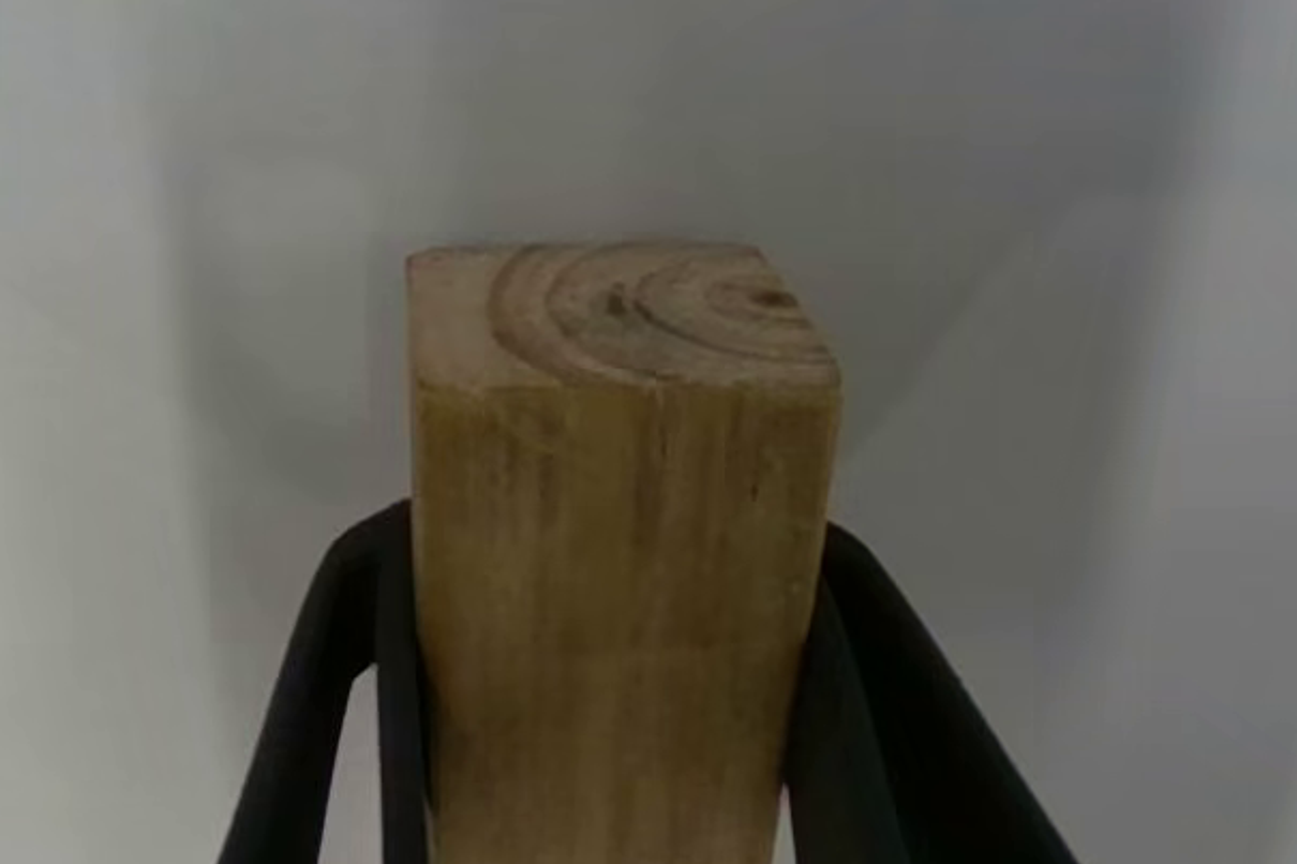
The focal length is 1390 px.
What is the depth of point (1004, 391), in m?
0.121
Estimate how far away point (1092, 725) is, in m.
0.139
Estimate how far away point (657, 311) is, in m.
0.098
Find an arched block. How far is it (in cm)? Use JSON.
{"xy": [614, 657], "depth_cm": 10.0}
